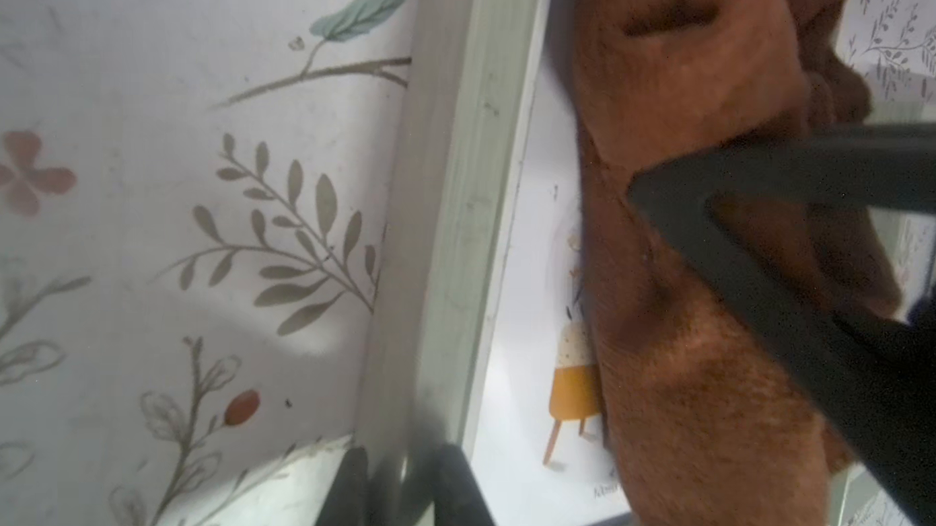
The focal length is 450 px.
- What's the horizontal offset of the small brown soft fabric cloth at column 711, row 4 from the tool tip in this view in centimetres?
- 5.8 centimeters right
- After a 5 centimeters push forward along its pointing axis, is the end effector still shy of the small brown soft fabric cloth at column 711, row 4?
- no
